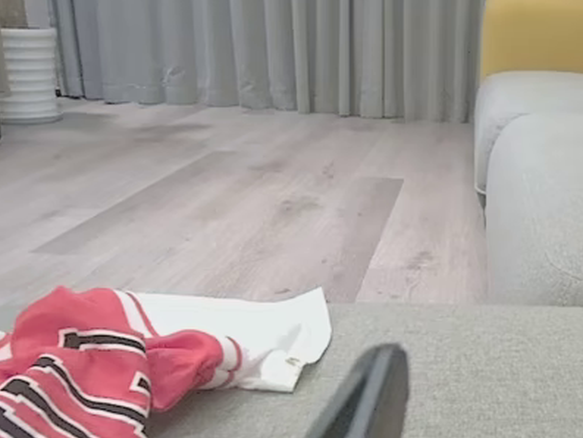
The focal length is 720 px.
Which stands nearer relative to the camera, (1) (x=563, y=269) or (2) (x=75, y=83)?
(1) (x=563, y=269)

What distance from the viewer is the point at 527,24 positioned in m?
2.754

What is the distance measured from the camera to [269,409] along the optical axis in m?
0.353

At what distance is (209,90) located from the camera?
3.992 m

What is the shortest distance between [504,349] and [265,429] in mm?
145

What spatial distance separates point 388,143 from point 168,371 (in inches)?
110.64

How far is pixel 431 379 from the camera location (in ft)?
1.199

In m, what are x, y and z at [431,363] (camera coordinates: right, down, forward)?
(0.071, 0.077, 0.384)

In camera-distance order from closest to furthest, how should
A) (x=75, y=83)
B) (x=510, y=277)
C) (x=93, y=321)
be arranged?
(x=93, y=321) → (x=510, y=277) → (x=75, y=83)

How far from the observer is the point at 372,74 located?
3.788 meters

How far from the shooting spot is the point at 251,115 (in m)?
3.773

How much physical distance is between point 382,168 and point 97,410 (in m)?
2.385

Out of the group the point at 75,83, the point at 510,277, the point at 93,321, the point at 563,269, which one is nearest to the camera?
the point at 93,321

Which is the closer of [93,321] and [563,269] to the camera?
[93,321]

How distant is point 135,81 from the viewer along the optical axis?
4.044m

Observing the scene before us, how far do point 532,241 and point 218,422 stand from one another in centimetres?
51.7

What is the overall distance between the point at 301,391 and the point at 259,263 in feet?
4.366

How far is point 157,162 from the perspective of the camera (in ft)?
8.837

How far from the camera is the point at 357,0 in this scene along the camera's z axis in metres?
3.725

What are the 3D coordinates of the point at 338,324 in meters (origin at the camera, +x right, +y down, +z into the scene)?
(0.027, 0.064, 0.455)

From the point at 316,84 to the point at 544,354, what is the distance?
3564 millimetres

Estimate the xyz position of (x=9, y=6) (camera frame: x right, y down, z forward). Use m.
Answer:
(-1.042, -0.812, 3.398)
